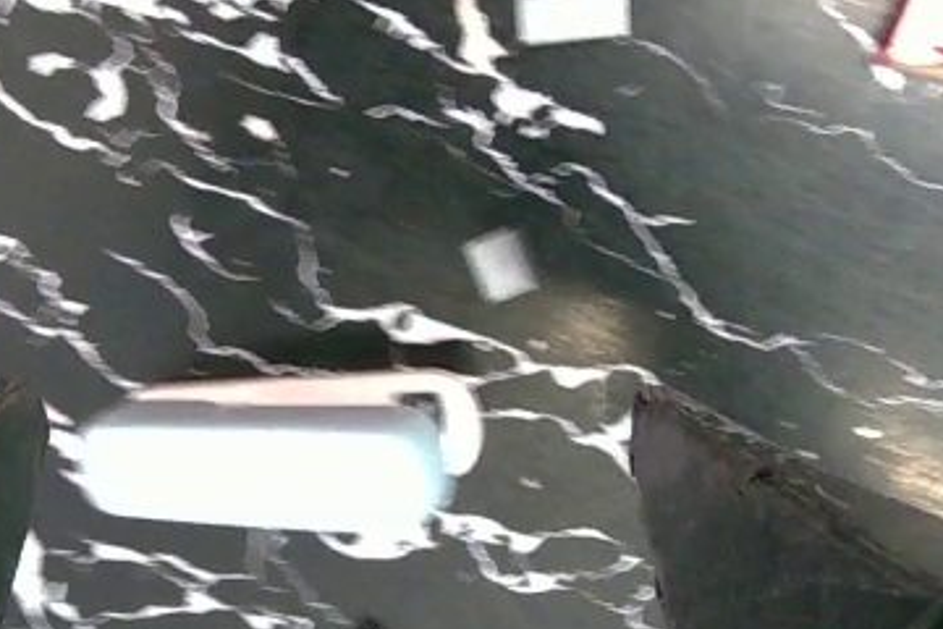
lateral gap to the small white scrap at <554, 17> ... right by 0.05 m
